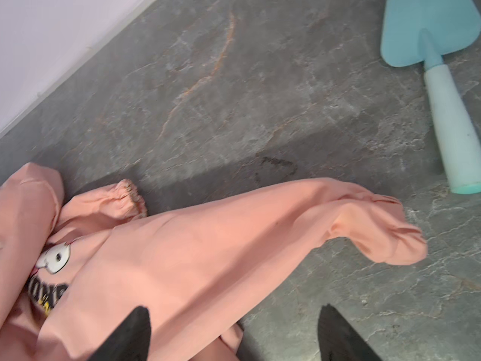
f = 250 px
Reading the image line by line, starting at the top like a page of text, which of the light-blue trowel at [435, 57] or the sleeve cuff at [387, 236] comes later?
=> The sleeve cuff
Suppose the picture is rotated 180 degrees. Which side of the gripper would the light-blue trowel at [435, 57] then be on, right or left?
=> Left
